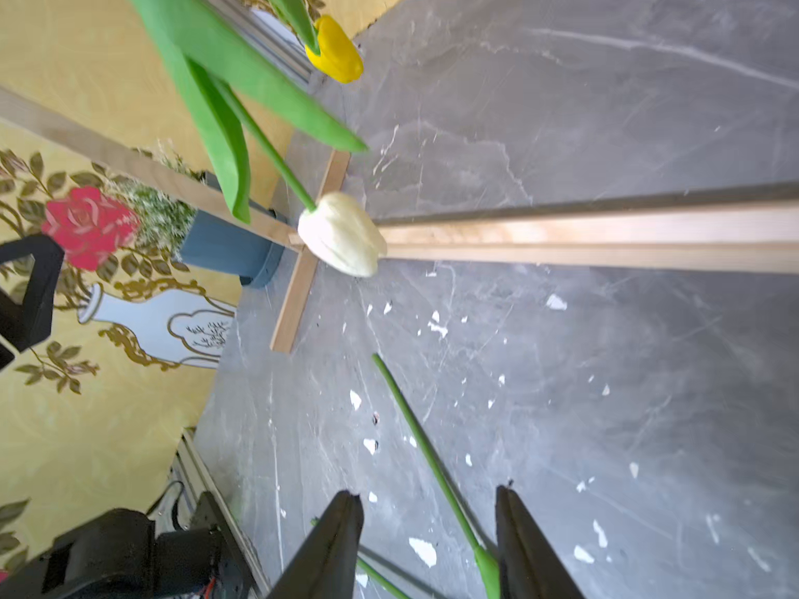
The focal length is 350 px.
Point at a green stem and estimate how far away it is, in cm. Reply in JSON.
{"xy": [391, 382], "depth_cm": 30.7}
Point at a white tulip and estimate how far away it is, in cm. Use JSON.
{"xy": [339, 233], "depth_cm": 20.4}
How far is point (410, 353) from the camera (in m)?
0.30
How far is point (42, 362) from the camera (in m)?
0.54
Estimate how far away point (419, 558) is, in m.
0.24
